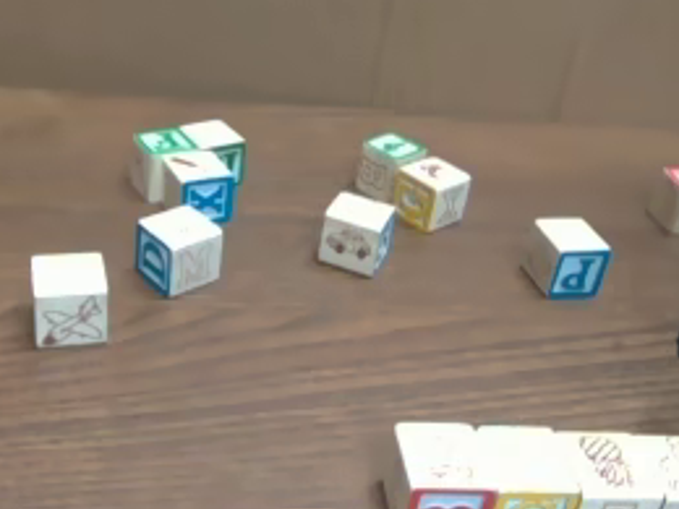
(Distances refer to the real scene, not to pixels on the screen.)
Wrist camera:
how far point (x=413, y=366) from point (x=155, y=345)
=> Approx. 4.6 inches.
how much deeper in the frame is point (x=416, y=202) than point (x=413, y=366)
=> Approx. 4.0 inches.
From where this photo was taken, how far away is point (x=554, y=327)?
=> Approx. 17.2 inches.
